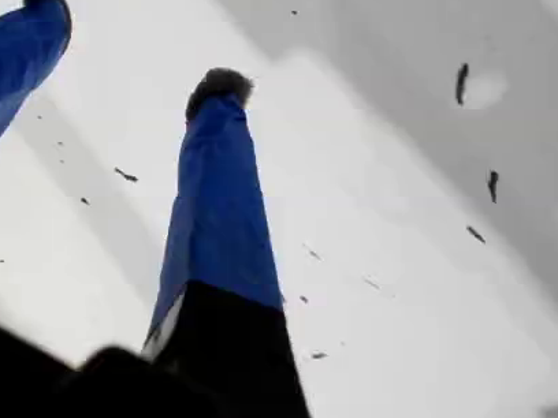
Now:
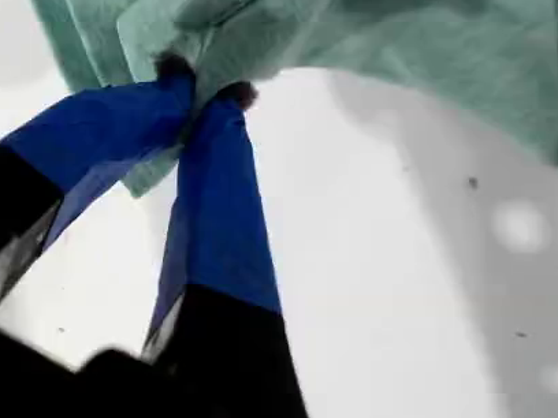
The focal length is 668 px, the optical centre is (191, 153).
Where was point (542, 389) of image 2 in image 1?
[382, 69]
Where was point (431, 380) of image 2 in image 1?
[293, 128]
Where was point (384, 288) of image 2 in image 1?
[206, 56]
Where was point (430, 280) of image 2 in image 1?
[233, 19]
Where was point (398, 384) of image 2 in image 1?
[271, 152]
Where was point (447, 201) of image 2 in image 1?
out of view
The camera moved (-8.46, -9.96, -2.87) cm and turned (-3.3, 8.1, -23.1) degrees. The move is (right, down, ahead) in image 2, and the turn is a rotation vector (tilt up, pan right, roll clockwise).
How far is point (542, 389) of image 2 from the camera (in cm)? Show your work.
Same point in image 1: (382, 69)
Lens distortion: small
With the camera's turn undone = (382, 69) rotated by (3.3, -8.1, 23.1) degrees = (311, 95)
Shift in y = 95 − 389 = -294 px
Pixels from centre = 95 − 153 = -58 px
Depth = (focal length × move down − pixels from centre × move ahead) ÷ shift = (668 × (-9.96) − (-58) × (-2.87)) ÷ (-294) = (-6653.28 − 166.46) ÷ (-294) = -6819.74 ÷ (-294) = 23.2 cm
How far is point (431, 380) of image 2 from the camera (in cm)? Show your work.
Same point in image 1: (293, 128)
Lens distortion: small
With the camera's turn undone = (293, 128) rotated by (3.3, -8.1, 23.1) degrees = (210, 114)
Shift in y = 114 − 380 = -266 px
Pixels from centre = 114 − 153 = -39 px
Depth = (focal length × move down − pixels from centre × move ahead) ÷ shift = (668 × (-9.96) − (-39) × (-2.87)) ÷ (-266) = (-6653.28 − 111.93) ÷ (-266) = -6765.21 ÷ (-266) = 25.4 cm
